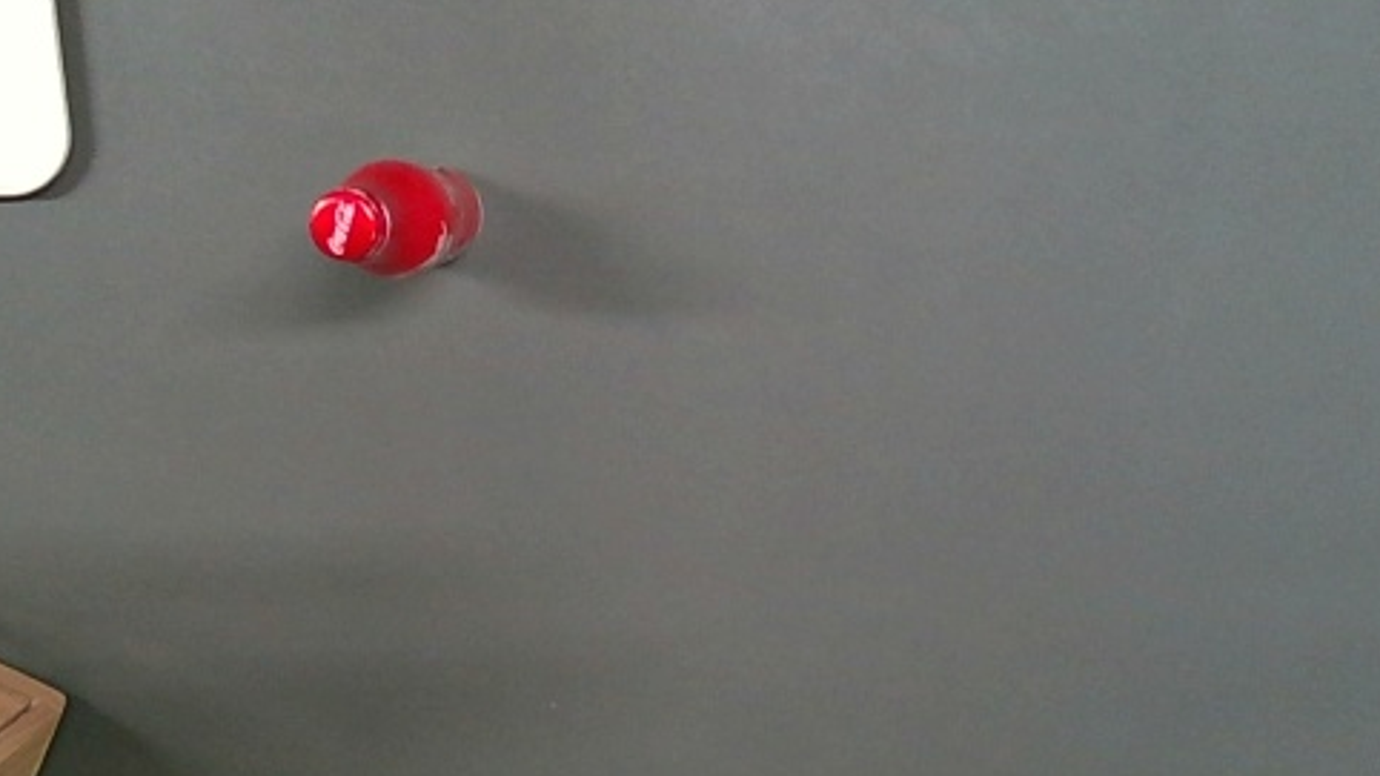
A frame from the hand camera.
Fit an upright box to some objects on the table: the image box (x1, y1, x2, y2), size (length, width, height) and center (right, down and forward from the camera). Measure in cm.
1. red bottle: [309, 160, 484, 278]; [4.8, 4.8, 18.0]; [-12.8, -8.1, 51.3] cm

